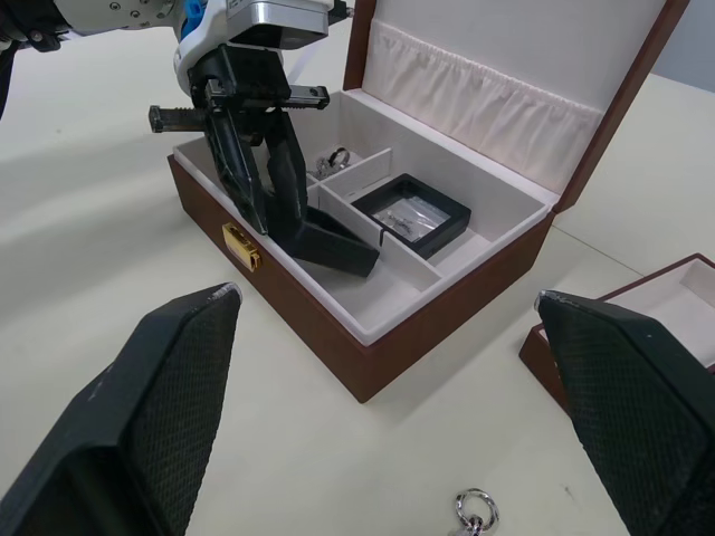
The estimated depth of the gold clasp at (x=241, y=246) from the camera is 26 centimetres.
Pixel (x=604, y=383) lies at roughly 8 centimetres from the camera.
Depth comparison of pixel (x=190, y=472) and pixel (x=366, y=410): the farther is pixel (x=366, y=410).
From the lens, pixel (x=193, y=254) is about 32 centimetres away.
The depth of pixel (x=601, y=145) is 26 centimetres.
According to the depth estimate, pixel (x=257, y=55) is 25 centimetres from the camera.
